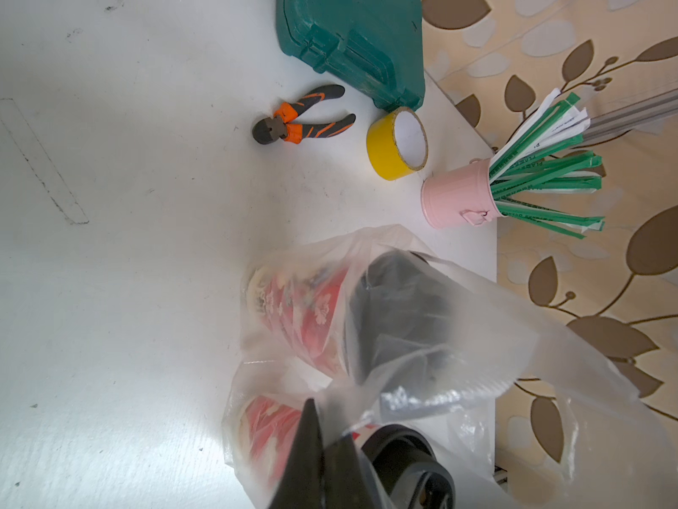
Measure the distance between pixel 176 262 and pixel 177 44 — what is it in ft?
0.64

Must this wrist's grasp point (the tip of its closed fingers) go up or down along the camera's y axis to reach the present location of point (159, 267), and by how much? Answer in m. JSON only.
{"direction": "up", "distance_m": 0.039}

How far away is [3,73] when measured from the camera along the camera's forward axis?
7.19 inches

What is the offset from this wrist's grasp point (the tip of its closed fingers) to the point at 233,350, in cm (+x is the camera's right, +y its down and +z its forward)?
(-9.8, 3.8, 17.7)

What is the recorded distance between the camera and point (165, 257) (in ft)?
0.79

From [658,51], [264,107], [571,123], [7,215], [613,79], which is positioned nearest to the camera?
[7,215]

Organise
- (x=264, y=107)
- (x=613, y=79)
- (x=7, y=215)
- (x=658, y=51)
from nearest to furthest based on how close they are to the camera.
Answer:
(x=7, y=215), (x=264, y=107), (x=658, y=51), (x=613, y=79)

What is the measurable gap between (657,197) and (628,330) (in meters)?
0.25

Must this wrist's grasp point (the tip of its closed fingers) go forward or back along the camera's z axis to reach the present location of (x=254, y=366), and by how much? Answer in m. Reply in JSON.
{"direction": "forward", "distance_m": 0.184}

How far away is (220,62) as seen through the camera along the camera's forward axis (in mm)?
287

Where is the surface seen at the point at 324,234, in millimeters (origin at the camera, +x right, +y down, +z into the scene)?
(-20, -23, 360)

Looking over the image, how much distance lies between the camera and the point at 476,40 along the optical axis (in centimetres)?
53.3

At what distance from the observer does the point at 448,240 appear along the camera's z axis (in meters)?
0.57

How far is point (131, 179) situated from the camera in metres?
0.23

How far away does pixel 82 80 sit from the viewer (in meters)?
0.21

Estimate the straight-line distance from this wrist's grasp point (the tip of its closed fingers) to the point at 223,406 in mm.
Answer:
213

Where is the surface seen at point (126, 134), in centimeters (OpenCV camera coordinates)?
(-17.9, -9.4, 22.7)

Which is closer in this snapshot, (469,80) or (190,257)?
(190,257)

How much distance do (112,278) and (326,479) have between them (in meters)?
0.23

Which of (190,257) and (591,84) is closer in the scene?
(190,257)

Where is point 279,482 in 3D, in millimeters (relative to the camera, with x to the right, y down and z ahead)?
(-14, 49, 64)

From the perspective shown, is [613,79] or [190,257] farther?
[613,79]

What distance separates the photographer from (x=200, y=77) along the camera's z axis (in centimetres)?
27.2

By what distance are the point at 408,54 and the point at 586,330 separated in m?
0.63

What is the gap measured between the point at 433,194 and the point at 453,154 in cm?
17.2

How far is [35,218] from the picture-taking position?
187mm

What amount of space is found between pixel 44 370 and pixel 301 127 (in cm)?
30.4
